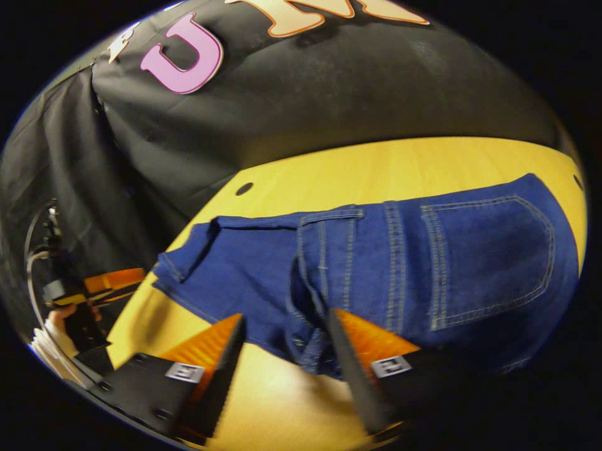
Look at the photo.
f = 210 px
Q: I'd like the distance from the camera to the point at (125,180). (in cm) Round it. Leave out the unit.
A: 42
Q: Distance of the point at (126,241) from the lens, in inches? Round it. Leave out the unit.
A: 17
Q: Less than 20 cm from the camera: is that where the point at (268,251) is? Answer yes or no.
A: No
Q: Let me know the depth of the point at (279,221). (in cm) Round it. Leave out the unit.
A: 28
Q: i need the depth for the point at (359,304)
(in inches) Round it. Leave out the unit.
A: 6
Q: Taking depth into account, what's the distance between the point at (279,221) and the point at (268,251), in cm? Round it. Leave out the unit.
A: 5
